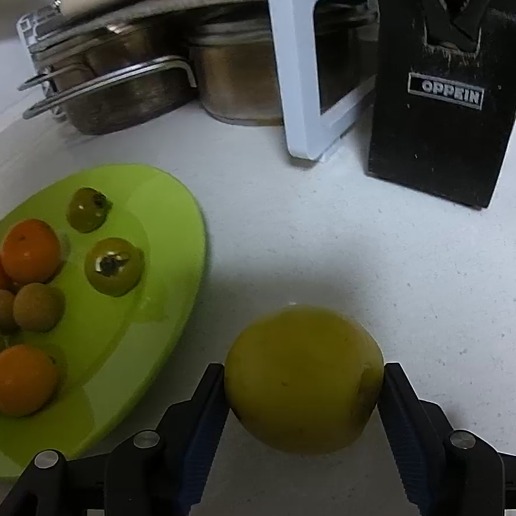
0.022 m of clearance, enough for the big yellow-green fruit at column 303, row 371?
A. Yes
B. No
B
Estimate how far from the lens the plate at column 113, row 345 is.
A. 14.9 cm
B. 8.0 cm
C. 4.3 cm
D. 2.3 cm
A
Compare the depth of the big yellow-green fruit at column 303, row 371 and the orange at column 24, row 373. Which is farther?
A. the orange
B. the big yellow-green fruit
A
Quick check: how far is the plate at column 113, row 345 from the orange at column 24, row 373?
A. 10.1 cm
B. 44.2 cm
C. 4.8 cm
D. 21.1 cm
C
